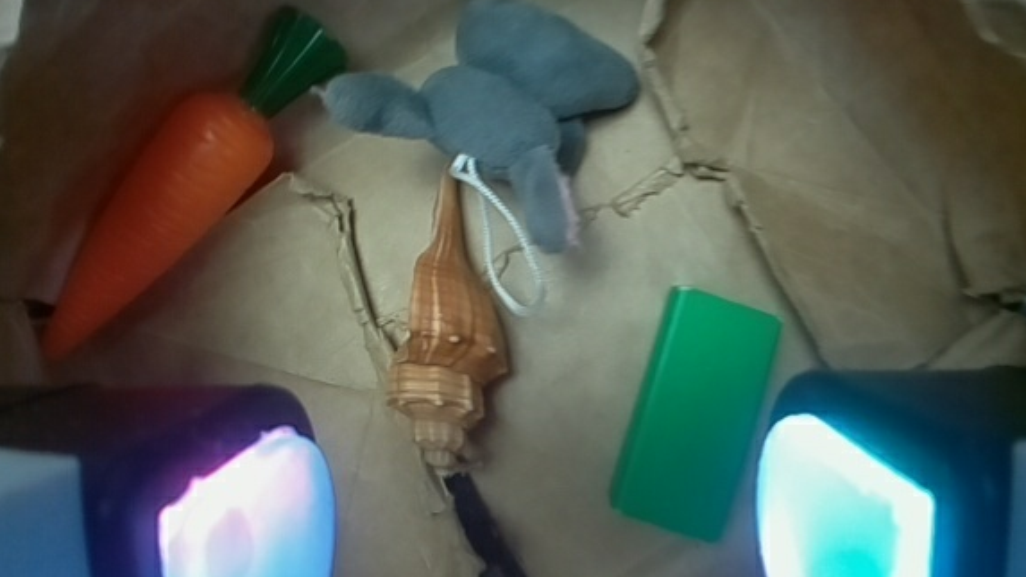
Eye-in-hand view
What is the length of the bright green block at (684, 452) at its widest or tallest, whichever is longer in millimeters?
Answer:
Roughly 61 millimeters.
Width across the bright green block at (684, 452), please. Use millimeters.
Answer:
Roughly 30 millimeters.
